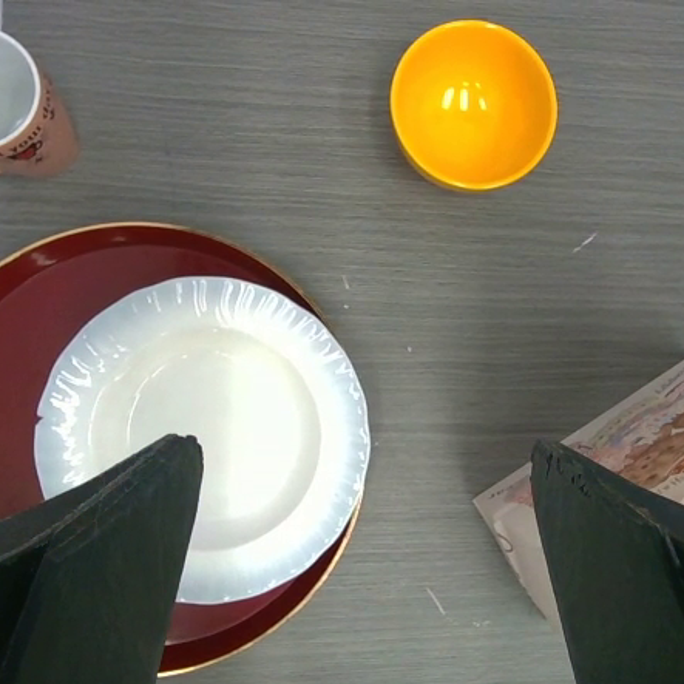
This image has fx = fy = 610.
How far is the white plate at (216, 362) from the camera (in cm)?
38.5
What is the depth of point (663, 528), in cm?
8.7
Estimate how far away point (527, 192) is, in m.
0.46
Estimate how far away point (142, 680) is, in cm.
11.2
